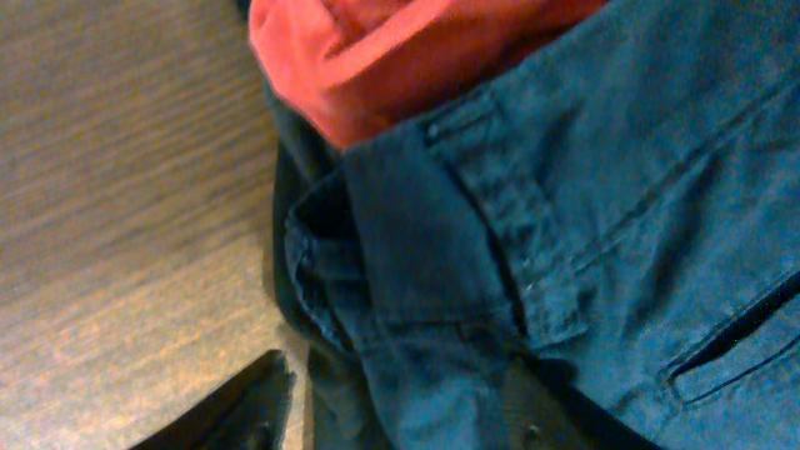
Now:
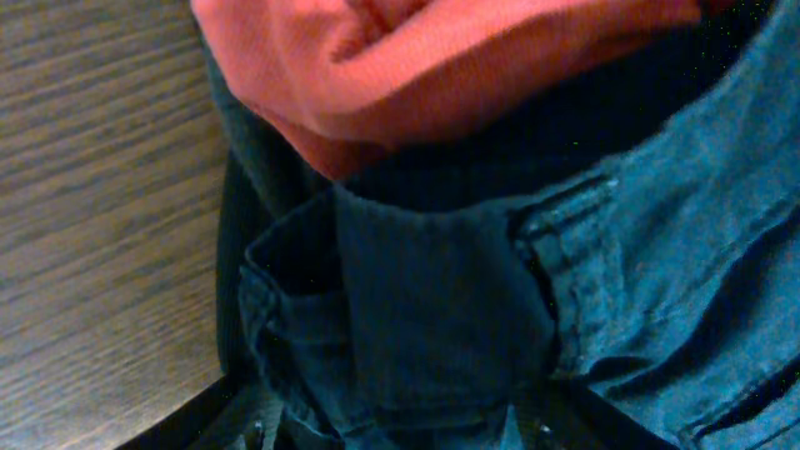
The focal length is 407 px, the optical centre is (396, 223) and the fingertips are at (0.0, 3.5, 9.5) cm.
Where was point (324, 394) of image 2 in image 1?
[347, 319]
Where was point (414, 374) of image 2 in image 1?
[407, 288]
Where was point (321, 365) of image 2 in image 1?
[344, 295]
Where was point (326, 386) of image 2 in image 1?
[349, 312]
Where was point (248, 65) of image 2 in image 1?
[284, 72]
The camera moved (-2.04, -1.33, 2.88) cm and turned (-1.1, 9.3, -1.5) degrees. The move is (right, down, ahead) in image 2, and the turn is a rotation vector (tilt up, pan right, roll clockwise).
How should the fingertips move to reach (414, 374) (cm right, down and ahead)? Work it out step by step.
Same point in image 1: (407, 288)
Lens distortion: small
Without the rotation = (407, 288) rotated by (1.1, -9.3, 1.5) degrees = (339, 280)
Shift in y = 280 - 374 = -94 px
Pixels from centre = 280 - 223 = 57 px
Depth = (focal length * move down - pixels from centre * move ahead) / shift = (407 * (-1.33) - 57 * 2.88) / (-94) = (-541.31 - 164.16) / (-94) = -705.47 / (-94) = 7.5 cm
Right of the camera = (x - centre x) * depth / focal length = (414 - 396) * 7.5 / 407 = 0.3 cm
Down from the camera = (y - centre y) * depth / focal length = (374 - 223) * 7.5 / 407 = 2.8 cm
Offset = (right, down, depth) - fingertips = (0.3, 2.8, 7.5) - (0.0, 3.5, 9.5) = (0.3, -0.7, -2.0) cm
Would closing now pinch that exact spot? maybe
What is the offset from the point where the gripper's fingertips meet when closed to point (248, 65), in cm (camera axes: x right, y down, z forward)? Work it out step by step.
Same point in image 1: (284, 72)
Lens distortion: small
Without the rotation = (284, 72) rotated by (1.1, -9.3, 1.5) degrees = (212, 50)
Shift in x = 212 - 248 = -36 px
Pixels from centre = 212 - 396 = -184 px
Depth = (focal length * move right - pixels from centre * move ahead) / shift = (407 * (-2.04) - (-184) * 2.88) / (-36) = (-830.28 - (-529.92)) / (-36) = -300.36 / (-36) = 8.3 cm
Right of the camera = (x - centre x) * depth / focal length = (248 - 396) * 8.3 / 407 = -3.0 cm
Down from the camera = (y - centre y) * depth / focal length = (65 - 223) * 8.3 / 407 = -3.2 cm
Offset = (right, down, depth) - fingertips = (-3.0, -3.2, 8.3) - (0.0, 3.5, 9.5) = (-3.0, -6.7, -1.2) cm
Would closing now pinch that exact spot? no
